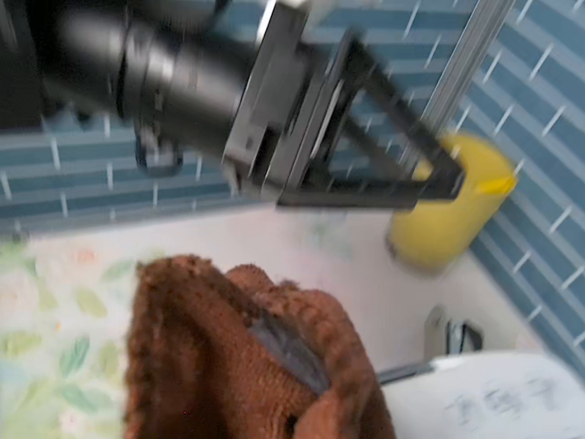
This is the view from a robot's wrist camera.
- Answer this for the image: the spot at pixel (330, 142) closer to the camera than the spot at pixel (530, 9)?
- Yes
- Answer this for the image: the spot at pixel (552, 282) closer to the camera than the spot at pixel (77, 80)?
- No
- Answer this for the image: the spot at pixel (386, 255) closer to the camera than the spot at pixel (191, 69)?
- No
